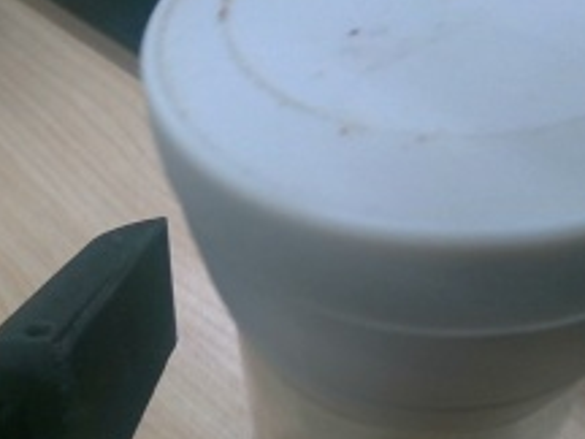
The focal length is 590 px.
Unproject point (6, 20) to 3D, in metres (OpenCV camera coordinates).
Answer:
(-0.134, -0.094, 0.285)

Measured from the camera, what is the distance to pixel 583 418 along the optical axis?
146 mm

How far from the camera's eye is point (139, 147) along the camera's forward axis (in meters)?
0.219

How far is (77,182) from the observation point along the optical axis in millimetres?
210

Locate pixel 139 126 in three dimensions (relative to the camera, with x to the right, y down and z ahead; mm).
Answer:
(-57, -35, 227)

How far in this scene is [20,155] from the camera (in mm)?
223

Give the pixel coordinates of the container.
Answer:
(456, 134)

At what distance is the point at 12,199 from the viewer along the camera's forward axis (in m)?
0.209

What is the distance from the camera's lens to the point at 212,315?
17.3 centimetres

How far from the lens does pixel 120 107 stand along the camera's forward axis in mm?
235

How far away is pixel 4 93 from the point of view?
24.8cm
